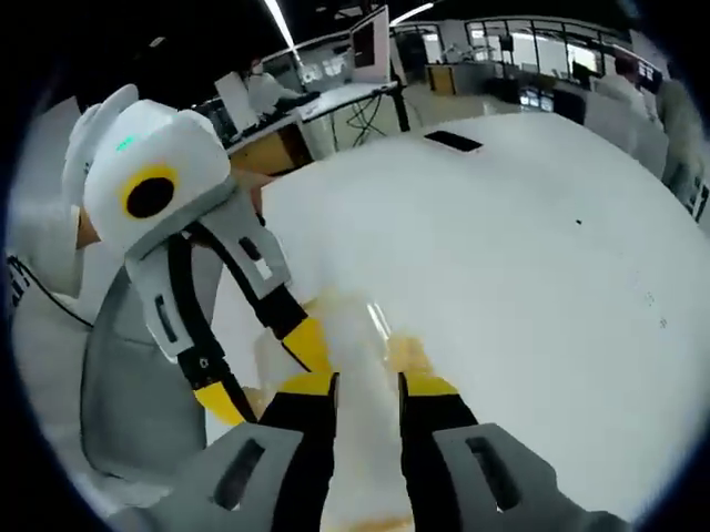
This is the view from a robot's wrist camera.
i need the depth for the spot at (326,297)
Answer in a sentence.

The spot at (326,297) sits 28.1 centimeters from the camera.

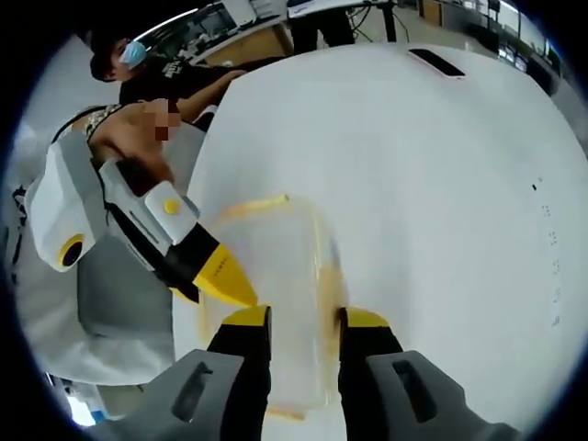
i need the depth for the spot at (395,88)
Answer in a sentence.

The spot at (395,88) sits 24.7 centimeters from the camera.

